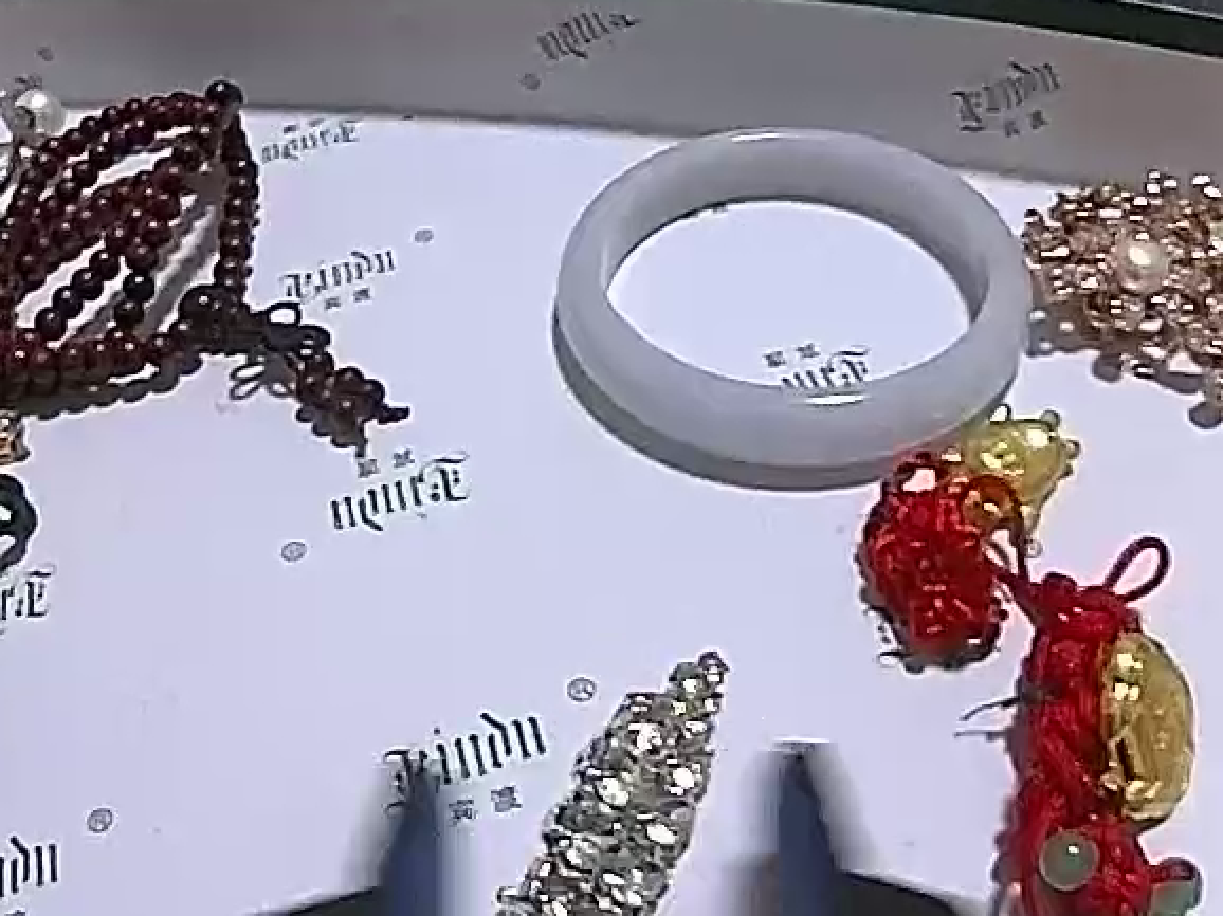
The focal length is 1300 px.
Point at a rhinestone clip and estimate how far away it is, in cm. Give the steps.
Position in the image: (621, 828)
Edge pixels: (550, 811), (671, 877)
Span in pixels = sqrt((671 - 550)^2 + (877 - 811)^2) = 138 px
Actual span: about 1.5 cm
Depth = focal length * actual span / span in pixels = 1300 * 1.5 / 138 = 14.1 cm
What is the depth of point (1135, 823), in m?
0.130
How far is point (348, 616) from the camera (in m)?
0.161
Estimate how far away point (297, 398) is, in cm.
18.7
